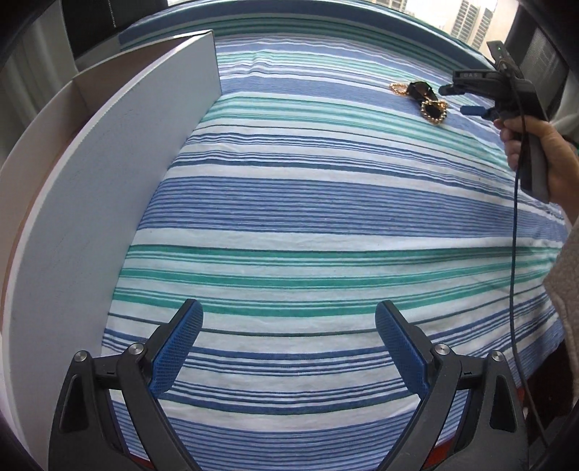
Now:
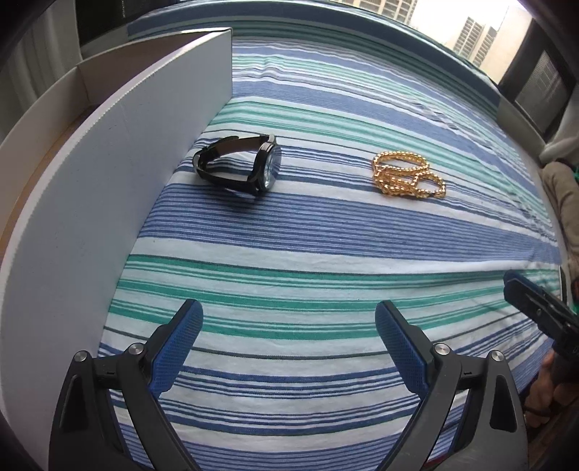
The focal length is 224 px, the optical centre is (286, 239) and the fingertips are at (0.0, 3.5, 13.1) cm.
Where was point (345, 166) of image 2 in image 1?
[331, 149]
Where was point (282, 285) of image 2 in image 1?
[267, 265]
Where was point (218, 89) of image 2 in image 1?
[206, 88]
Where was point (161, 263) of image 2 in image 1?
[158, 250]
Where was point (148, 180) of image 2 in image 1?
[143, 178]
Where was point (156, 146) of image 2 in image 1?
[149, 146]
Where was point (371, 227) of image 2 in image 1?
[356, 206]
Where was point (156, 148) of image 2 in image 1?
[149, 148]
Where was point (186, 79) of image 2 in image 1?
[174, 82]
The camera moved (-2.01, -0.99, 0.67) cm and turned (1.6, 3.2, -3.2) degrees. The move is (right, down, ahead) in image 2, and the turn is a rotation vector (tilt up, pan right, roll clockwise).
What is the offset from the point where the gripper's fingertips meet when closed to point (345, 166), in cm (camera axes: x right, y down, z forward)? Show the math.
In image 1: (331, 149)
Lens distortion: small
Without the rotation = (331, 149) rotated by (-1.6, -3.2, 3.2) degrees = (322, 159)
Shift in x = 322 - 345 = -23 px
Pixels from centre = 322 - 286 = 36 px
Depth = (focal length * move right - pixels from centre * move ahead) / shift = (224 * (-2.01) - 36 * 0.67) / (-23) = (-450.24 - 24.12) / (-23) = -474.36 / (-23) = 20.6 cm
Right of the camera ~ 5.7 cm
Down from the camera ~ -7.2 cm
Offset = (right, down, depth) - fingertips = (5.7, -7.2, 20.6) - (0.0, 3.5, 13.1) = (5.7, -10.7, 7.5) cm
Between the fingers? no
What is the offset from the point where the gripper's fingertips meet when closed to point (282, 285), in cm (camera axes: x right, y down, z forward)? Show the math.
In image 1: (267, 265)
Lens distortion: small
Without the rotation = (267, 265) rotated by (-1.6, -3.2, 3.2) degrees = (253, 270)
Shift in x = 253 - 282 = -29 px
Pixels from centre = 253 - 286 = -33 px
Depth = (focal length * move right - pixels from centre * move ahead) / shift = (224 * (-2.01) - (-33) * 0.67) / (-29) = (-450.24 - (-22.11)) / (-29) = -428.13 / (-29) = 14.8 cm
Right of the camera = (x - centre x) * depth / focal length = (282 - 286) * 14.8 / 224 = -0.3 cm
Down from the camera = (y - centre y) * depth / focal length = (285 - 239) * 14.8 / 224 = 3.0 cm
Offset = (right, down, depth) - fingertips = (-0.3, 3.0, 14.8) - (0.0, 3.5, 13.1) = (-0.3, -0.5, 1.7) cm
Between the fingers? no
